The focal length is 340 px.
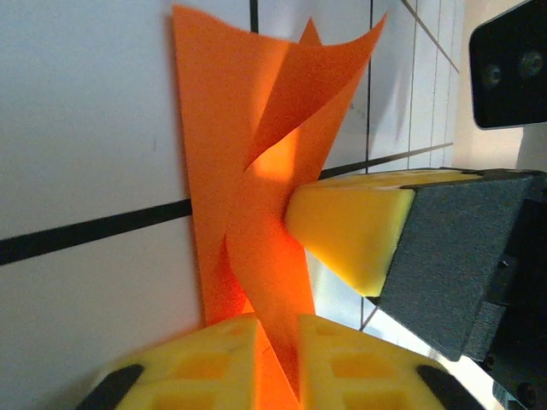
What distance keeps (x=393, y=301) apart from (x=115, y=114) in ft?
0.281

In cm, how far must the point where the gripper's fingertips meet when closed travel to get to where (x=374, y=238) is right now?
3.8

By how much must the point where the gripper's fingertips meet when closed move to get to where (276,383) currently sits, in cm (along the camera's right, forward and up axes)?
(0.0, 2.1, -2.6)

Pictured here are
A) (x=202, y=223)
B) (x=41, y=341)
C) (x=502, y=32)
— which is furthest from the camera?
(x=502, y=32)

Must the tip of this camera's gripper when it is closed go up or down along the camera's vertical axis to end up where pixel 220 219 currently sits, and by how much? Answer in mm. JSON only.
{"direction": "up", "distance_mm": 31}

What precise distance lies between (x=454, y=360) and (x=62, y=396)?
0.332ft

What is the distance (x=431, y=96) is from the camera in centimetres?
32.1

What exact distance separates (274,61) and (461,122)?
1.738 ft

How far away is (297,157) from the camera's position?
114 millimetres

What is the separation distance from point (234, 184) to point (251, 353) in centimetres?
4.3

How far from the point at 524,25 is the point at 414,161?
172 mm

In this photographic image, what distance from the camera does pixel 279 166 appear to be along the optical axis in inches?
4.25

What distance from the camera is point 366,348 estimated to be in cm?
7.1

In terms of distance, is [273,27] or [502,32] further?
[502,32]

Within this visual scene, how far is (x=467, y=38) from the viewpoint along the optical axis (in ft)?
1.592

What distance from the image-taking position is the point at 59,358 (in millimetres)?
60

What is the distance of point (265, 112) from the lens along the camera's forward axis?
0.100 meters

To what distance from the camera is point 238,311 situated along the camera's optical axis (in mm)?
99

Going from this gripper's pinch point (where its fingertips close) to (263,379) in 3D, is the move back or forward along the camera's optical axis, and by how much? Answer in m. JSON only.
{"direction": "forward", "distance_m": 0.017}

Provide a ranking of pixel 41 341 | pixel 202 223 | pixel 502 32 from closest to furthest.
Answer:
pixel 41 341 < pixel 202 223 < pixel 502 32

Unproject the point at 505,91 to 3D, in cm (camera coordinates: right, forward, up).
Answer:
(9.1, 13.0, 4.5)

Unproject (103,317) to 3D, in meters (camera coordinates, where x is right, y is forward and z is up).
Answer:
(-0.033, 0.066, -0.022)

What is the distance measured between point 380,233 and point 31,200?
8.1cm

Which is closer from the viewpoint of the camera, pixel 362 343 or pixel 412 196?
pixel 362 343

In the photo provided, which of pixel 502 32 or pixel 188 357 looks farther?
pixel 502 32

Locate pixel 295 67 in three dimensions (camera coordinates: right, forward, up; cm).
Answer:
(0.7, 10.8, 4.5)

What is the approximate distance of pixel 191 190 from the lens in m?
0.081
